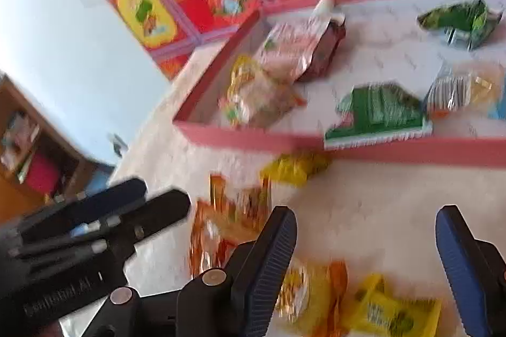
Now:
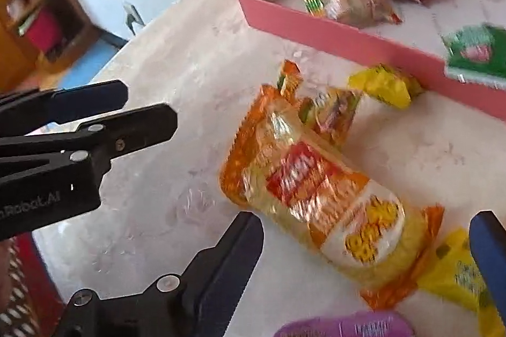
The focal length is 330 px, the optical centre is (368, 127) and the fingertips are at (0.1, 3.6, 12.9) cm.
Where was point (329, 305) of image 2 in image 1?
out of view
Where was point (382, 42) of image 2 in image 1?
[279, 135]
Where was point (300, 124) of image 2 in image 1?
[227, 223]
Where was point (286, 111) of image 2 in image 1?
[214, 216]
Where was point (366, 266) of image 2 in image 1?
[291, 321]
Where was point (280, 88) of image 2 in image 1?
[212, 198]
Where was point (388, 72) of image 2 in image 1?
[287, 160]
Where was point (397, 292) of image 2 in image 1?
[330, 336]
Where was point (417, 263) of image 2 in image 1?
[333, 311]
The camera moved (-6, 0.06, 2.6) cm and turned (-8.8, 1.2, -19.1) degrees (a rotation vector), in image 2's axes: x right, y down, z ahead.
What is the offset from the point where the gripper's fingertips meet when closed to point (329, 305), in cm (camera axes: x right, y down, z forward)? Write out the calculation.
Same point in image 1: out of view, so can't triangulate
Depth ≈ 12.4 cm
Right of the camera ≈ -1.6 cm
Down from the camera ≈ 7.5 cm
Offset = (right, down, depth) − fingertips = (-1.6, 7.5, 12.4) − (0.1, 3.6, 12.9) = (-1.7, 3.9, -0.5) cm
Between the fingers? no
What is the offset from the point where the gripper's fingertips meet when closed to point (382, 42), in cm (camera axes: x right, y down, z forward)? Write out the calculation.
Same point in image 1: (279, 135)
Lens distortion: small
Corrected for the turn = (279, 135) rotated by (8.8, -1.2, 19.1) degrees = (281, 53)
Shift in x = 281 − 382 = -101 px
Pixels from centre = 281 − 368 = -87 px
Depth = (focal length × move right − pixels from centre × move ahead) ÷ shift = (330 × (-6) − (-87) × 2.6) ÷ (-101) = (-1980 − (-226.2)) ÷ (-101) = -1753.8 ÷ (-101) = 17.4 cm
Right of the camera ≈ 0.8 cm
Down from the camera ≈ -4.6 cm
Offset = (right, down, depth) − fingertips = (0.8, -4.6, 17.4) − (0.1, 3.6, 12.9) = (0.7, -8.2, 4.5) cm
Between the fingers? no
